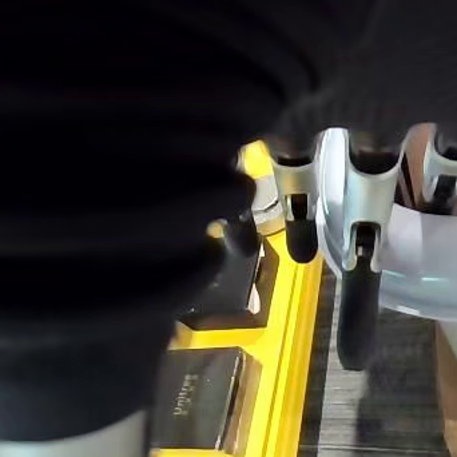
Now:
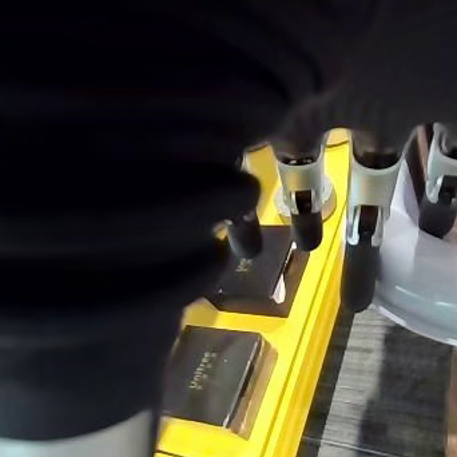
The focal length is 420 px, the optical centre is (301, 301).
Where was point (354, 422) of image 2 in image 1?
[349, 423]
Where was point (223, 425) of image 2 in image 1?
[215, 447]
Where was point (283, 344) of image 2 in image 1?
[266, 354]
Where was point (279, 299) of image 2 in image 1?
[255, 310]
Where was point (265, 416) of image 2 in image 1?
[257, 430]
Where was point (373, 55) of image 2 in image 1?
on the gripper
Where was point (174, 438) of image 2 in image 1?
out of view
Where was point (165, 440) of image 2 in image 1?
out of view
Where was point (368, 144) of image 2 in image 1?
on the gripper
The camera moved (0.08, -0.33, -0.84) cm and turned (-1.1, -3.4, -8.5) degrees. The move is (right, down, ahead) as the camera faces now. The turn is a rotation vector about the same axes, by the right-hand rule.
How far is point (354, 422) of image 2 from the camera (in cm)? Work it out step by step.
Match in image 1: (349, 423)
Lens distortion: small
With the camera's turn undone = (349, 423) rotated by (1.1, 3.4, 8.5) degrees = (356, 423)
Parallax in x = 356 - 354 = 2 px, too small to triangulate
Estimated depth ≈ 61.2 cm
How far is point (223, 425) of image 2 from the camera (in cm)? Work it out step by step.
Match in image 1: (215, 447)
Lens distortion: small
With the camera's turn undone = (215, 447) rotated by (1.1, 3.4, 8.5) degrees = (221, 424)
Parallax in x = 221 - 223 = -2 px, too small to triangulate
Estimated depth ≈ 39.1 cm
